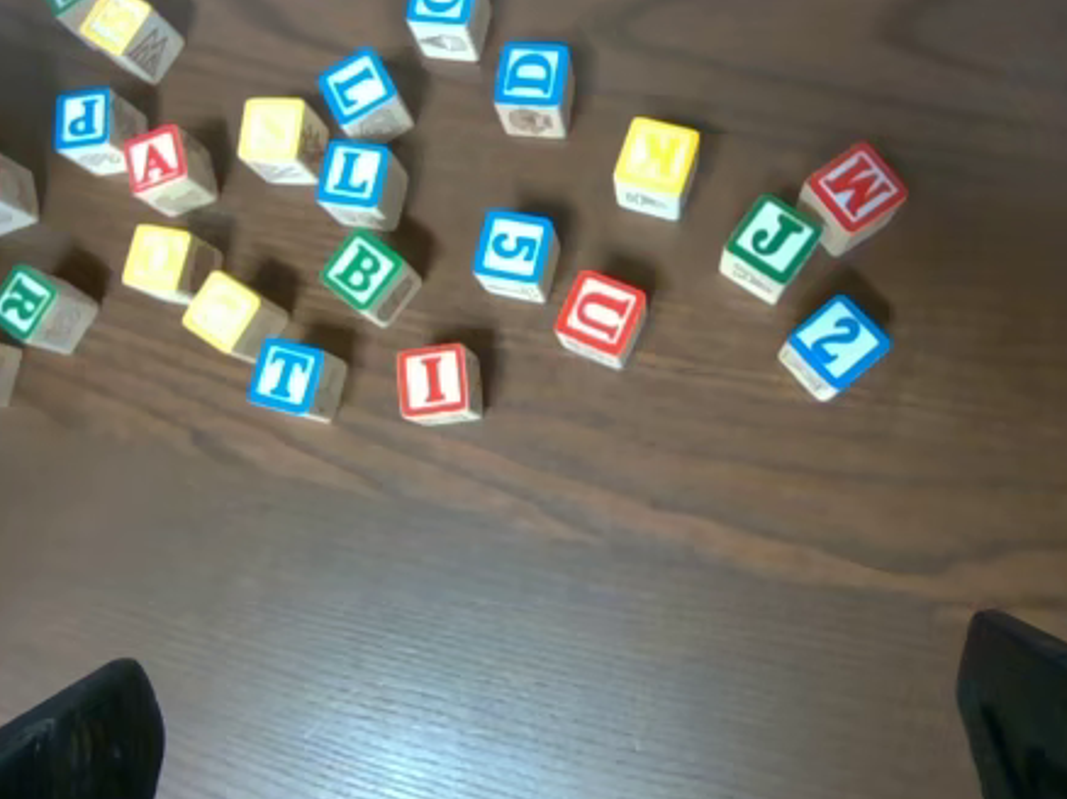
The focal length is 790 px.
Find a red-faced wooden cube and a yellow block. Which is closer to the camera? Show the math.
Red-faced wooden cube: at (174, 181), depth ≈ 37.3 cm
Yellow block: at (661, 149), depth ≈ 33.6 cm
Comparison: 33.6 < 37.3
Answer: yellow block
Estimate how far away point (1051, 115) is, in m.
0.343
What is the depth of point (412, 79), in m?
0.393
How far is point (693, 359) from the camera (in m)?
0.353
